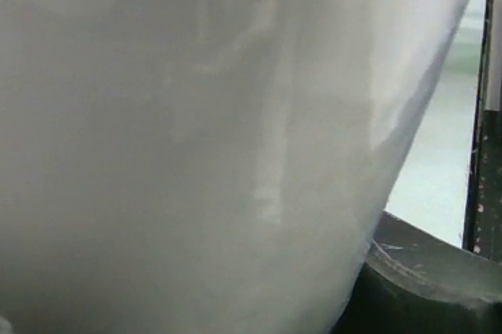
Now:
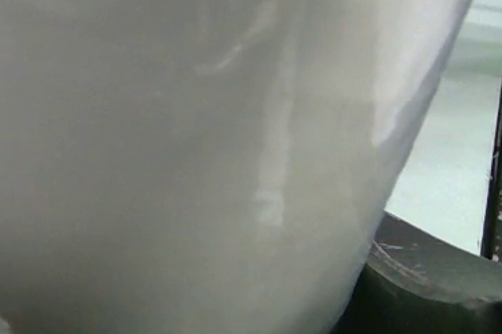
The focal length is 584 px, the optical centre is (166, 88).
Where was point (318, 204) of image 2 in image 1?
on the gripper
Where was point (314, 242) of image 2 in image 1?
on the gripper
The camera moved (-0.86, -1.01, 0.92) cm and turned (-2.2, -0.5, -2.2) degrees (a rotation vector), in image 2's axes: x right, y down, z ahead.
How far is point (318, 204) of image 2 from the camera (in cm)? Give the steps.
Same point in image 1: it moves with the camera, so can't triangulate
Estimated depth ≈ 6.1 cm
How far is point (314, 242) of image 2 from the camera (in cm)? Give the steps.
Same point in image 1: it moves with the camera, so can't triangulate
Estimated depth ≈ 6.5 cm
